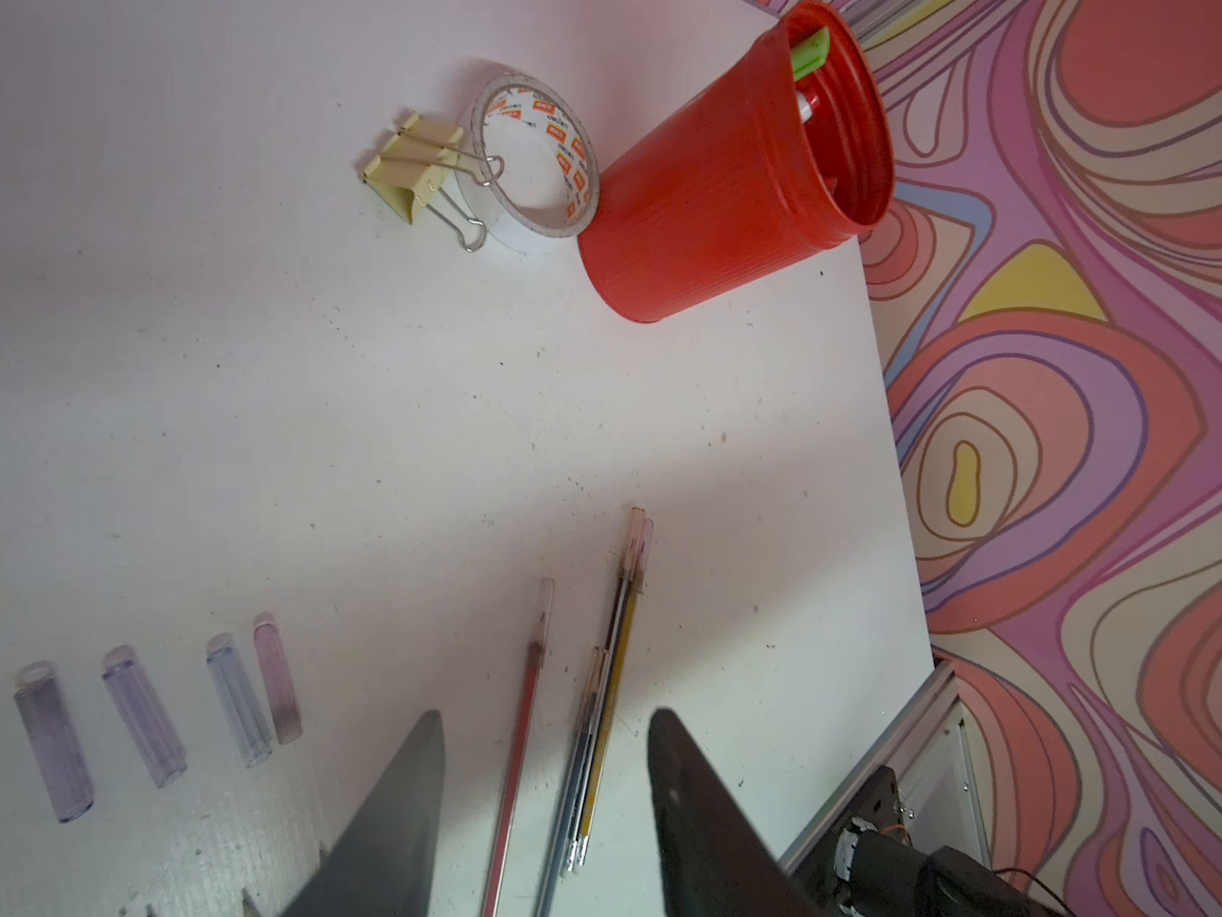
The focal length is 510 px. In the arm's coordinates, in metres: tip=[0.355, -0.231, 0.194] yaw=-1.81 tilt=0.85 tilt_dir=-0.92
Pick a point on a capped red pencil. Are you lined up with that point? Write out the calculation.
Capped red pencil: at (517, 753)
Spot straight below the gripper: (323, 618)
Offset right in the image ≈ 0.107 m
Offset up in the image ≈ -0.078 m
Image right, in the arm's axes = (cos(yaw), sin(yaw)) = (cos(-1.81), sin(-1.81)) = (-0.237, -0.972)
Image up, in the arm's axes = (-sin(yaw), cos(yaw)) = (0.972, -0.237)
Move = offset right * image right + offset up * image up = 0.107 * (-0.237, -0.972) + (-0.078) * (0.972, -0.237) = (-0.101, -0.086) m
Goal = tip + move = (0.355, -0.231) + (-0.101, -0.086) = (0.254, -0.317) m
Distance to move = sqrt((-0.101)^2 + (-0.086)^2) = 0.133 m
Lined up (within 0.02 m)? 0.133 >= 0.02, so no
